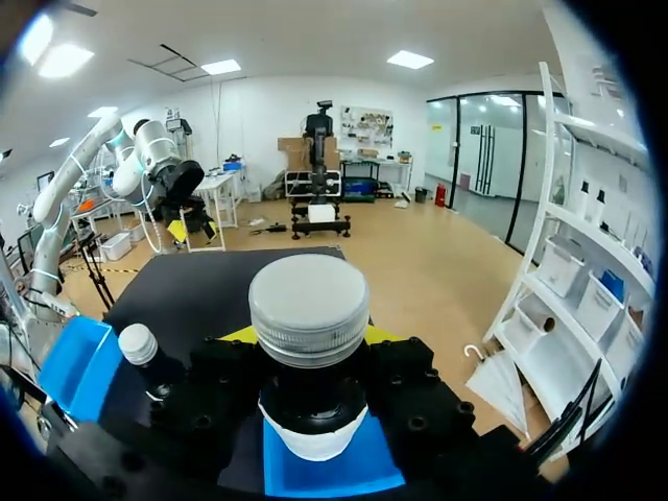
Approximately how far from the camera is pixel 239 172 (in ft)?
12.019

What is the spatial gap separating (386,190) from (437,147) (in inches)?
60.26

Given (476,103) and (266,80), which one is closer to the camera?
(476,103)

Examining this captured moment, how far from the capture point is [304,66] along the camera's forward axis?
2968 millimetres

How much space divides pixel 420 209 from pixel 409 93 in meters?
2.627

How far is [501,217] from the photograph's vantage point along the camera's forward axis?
100.73 inches

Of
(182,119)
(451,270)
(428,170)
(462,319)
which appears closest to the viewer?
(462,319)

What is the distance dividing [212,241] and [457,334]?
2.668 meters

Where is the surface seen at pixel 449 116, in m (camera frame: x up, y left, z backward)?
(2.515, -2.503, -3.267)

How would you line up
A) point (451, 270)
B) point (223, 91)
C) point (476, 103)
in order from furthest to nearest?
point (223, 91)
point (476, 103)
point (451, 270)

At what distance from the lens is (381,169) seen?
14.115 feet

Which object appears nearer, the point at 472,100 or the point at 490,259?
the point at 490,259

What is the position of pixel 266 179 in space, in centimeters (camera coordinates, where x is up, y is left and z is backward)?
(128.1, 108.0, -411.7)

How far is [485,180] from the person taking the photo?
2.780 metres

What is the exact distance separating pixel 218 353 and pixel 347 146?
14.852 feet

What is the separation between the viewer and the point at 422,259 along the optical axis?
2153 mm

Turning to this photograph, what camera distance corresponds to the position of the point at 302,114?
145.22 inches

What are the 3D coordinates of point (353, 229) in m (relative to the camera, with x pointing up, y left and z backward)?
(0.196, -0.407, -2.840)

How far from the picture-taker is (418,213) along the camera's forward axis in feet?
11.289

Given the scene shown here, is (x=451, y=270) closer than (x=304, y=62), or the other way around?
(x=451, y=270)

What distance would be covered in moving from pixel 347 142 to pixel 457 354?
4.059 metres

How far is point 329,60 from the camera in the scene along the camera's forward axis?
2.743 metres

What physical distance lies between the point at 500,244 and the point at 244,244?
11.368ft
